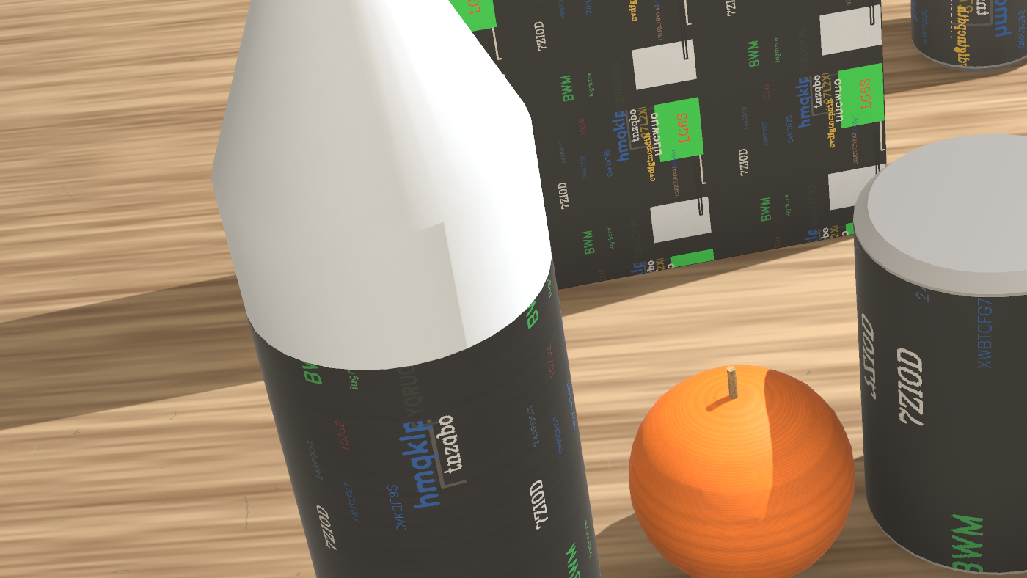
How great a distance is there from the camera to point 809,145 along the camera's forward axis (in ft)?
2.368

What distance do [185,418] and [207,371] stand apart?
25 mm

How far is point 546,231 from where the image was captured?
0.496m

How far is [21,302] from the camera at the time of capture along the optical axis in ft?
2.572

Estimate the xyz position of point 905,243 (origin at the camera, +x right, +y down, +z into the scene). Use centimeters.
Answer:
(10.5, -1.2, 55.5)

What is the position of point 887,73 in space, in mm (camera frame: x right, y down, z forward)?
(150, -86, 831)

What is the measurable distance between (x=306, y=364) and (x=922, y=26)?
417 millimetres

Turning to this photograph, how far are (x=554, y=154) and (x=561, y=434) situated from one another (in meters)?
0.209

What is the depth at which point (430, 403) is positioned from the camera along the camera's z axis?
0.484 meters

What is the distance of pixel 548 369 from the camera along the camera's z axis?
0.504 m

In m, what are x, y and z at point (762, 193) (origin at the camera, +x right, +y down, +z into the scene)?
(0.088, -0.034, 0.731)

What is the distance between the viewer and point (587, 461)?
669mm

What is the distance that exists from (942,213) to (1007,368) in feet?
0.150

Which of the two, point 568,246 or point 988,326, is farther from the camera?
point 568,246

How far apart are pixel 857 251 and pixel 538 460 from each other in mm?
119

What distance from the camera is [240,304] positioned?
764 mm

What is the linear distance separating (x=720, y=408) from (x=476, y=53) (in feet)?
0.530

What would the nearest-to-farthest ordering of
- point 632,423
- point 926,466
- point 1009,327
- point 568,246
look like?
point 1009,327 < point 926,466 < point 632,423 < point 568,246

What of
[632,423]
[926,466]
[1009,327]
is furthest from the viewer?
[632,423]

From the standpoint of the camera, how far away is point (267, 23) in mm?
451

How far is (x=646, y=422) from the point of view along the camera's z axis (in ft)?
1.979

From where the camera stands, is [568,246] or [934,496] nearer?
[934,496]

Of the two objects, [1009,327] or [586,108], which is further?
[586,108]
